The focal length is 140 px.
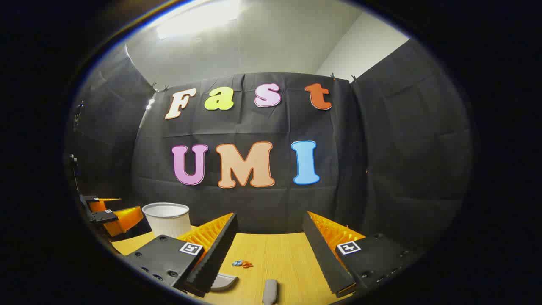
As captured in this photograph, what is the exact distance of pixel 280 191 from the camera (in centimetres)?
84.4

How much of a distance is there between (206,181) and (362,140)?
116.8 centimetres

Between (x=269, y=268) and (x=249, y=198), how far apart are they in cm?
50.9

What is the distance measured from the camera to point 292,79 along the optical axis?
3.078 ft

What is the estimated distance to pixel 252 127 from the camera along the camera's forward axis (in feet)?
2.924

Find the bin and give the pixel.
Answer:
(166, 218)

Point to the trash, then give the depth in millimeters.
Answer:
[242,264], 421 millimeters

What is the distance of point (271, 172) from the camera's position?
33.79 inches

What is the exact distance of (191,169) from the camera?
850 millimetres

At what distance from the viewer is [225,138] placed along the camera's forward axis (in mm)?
881

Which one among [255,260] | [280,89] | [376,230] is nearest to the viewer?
[255,260]

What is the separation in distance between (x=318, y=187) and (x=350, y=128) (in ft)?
1.815

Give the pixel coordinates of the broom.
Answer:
(269,291)

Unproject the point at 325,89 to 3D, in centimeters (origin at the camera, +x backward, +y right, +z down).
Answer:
(-93.0, 48.3, -72.0)

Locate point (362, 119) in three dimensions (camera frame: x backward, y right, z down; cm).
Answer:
(-87.6, 75.8, -42.4)

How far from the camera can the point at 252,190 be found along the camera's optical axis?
84.4cm

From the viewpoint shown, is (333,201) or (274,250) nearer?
(274,250)

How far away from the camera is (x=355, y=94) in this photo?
0.890 meters

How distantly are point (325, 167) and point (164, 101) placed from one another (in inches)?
58.98

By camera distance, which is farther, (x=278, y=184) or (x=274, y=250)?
(x=278, y=184)
